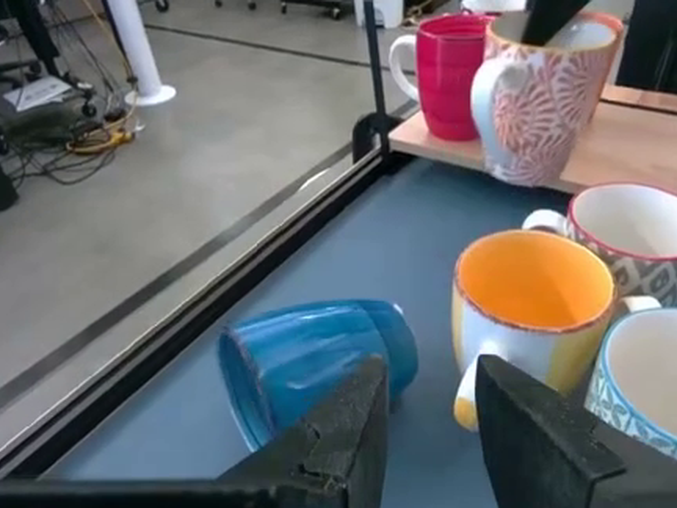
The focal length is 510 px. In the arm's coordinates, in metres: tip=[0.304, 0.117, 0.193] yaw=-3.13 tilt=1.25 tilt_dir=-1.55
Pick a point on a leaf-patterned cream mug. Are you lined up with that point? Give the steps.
Leaf-patterned cream mug: at (547, 96)
Spot straight below the gripper: below the picture
Gap right in the picture ≈ 0.097 m
Gap up in the picture ≈ 0.272 m
Picture right, in the arm's axes = (cos(yaw), sin(yaw)) = (cos(-3.13), sin(-3.13)) = (-1.000, -0.012)
Picture up, in the arm's axes = (-sin(yaw), cos(yaw)) = (0.012, -1.000)
Move = gap right × picture right + gap up × picture up = 0.097 × (-1.000, -0.012) + 0.272 × (0.012, -1.000) = (-0.094, -0.273) m
New position = tip + move = (0.304, 0.117) + (-0.094, -0.273) = (0.210, -0.156) m
Distance to move = √((-0.094)² + (-0.273)²) = 0.289 m
Lined up (within 0.02 m)? 0.289 ≥ 0.02, so no
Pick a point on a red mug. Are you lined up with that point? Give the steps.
Red mug: at (448, 74)
Spot straight below the gripper: below the picture
Gap right in the picture ≈ 0.046 m
Gap up in the picture ≈ 0.426 m
Picture right, in the arm's axes = (cos(yaw), sin(yaw)) = (cos(-3.13), sin(-3.13)) = (-1.000, -0.012)
Picture up, in the arm's axes = (-sin(yaw), cos(yaw)) = (0.012, -1.000)
Move = gap right × picture right + gap up × picture up = 0.046 × (-1.000, -0.012) + 0.426 × (0.012, -1.000) = (-0.041, -0.427) m
New position = tip + move = (0.304, 0.117) + (-0.041, -0.427) = (0.263, -0.310) m
Distance to move = √((-0.041)² + (-0.427)²) = 0.429 m
Lined up (within 0.02 m)? 0.429 ≥ 0.02, so no
